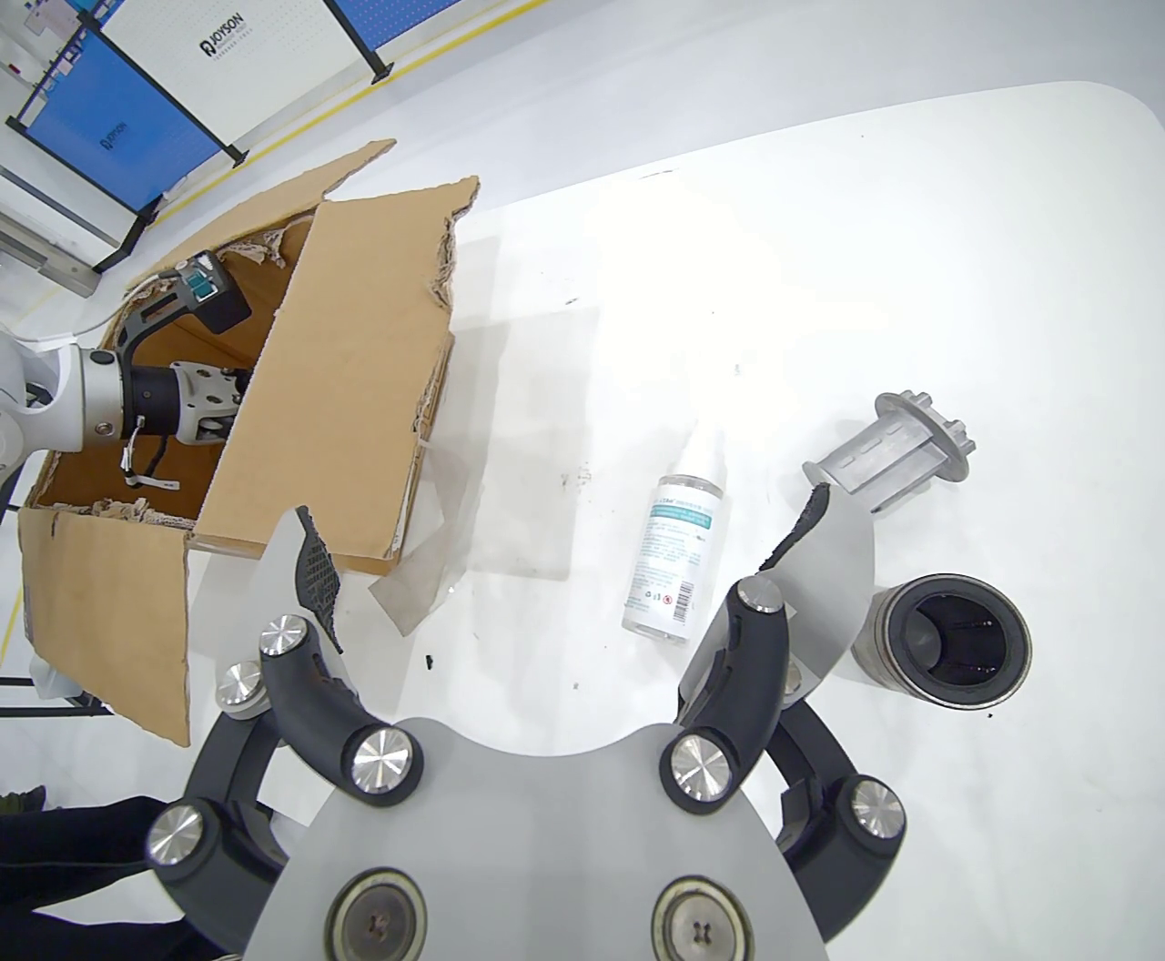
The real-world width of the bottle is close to 3.9 centimetres.
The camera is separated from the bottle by 24.2 centimetres.
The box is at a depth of 24.2 centimetres.
